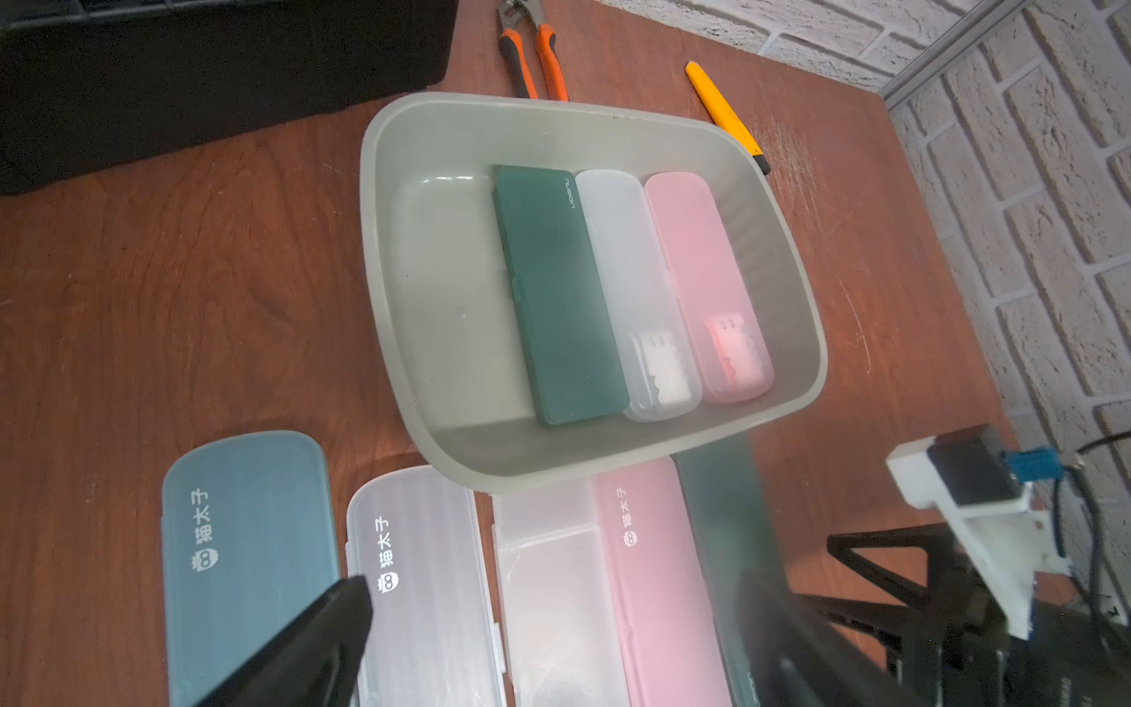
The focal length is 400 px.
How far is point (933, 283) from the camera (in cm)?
54.4
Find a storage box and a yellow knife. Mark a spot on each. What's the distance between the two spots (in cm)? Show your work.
Storage box: at (437, 141), depth ≈ 29.4 cm
Yellow knife: at (713, 99), depth ≈ 46.9 cm
Difference in the image plane ≈ 30.7 cm
Depth difference = 46.9 − 29.4 = 17.5 cm
Straight-line distance = √(difference in the image plane² + depth difference²) = √(30.7² + 17.5²) = 35.3 cm
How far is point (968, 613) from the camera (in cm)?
20.8
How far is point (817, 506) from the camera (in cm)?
36.6
